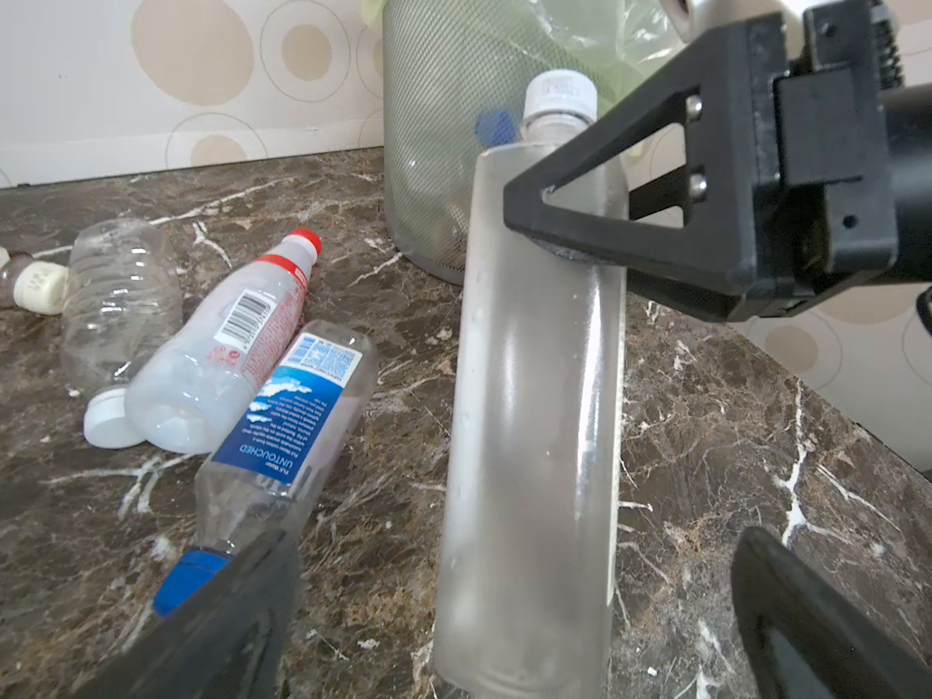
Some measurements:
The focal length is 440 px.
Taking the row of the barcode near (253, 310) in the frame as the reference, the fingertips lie below it.
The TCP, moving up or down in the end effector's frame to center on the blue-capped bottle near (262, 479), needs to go 80 millimeters down.
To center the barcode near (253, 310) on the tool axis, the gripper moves 165 millimeters to the left and 42 millimeters down.
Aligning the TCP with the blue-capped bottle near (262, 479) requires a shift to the left.
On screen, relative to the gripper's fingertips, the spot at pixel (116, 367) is higher.
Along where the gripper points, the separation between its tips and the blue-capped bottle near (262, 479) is 97 millimeters.
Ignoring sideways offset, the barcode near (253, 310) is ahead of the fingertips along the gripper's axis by 194 millimeters.
